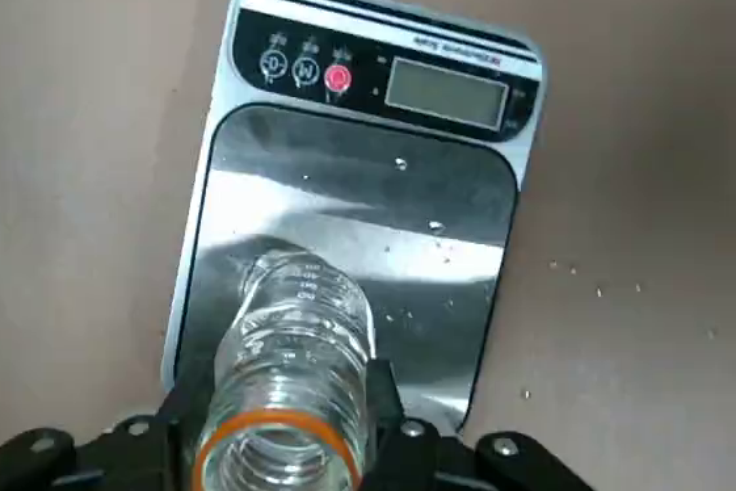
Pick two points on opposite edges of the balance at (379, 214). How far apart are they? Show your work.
True span ≈ 15.0 cm
Endpoints: (195, 174), (505, 242)
Apparent span = sqrt((505 - 195)^2 + (242 - 174)^2) = 317 px
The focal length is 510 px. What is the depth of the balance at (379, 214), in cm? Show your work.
Distance from the camera = focal length * true span / apparent span = 510 * 15.0 / 317 = 24.1 cm
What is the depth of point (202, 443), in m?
0.127
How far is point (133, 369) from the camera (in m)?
0.255
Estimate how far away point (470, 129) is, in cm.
23.6
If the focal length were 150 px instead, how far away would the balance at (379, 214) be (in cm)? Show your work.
Distance from the camera = focal length * true span / apparent span = 150 * 15.0 / 317 = 7.1 cm
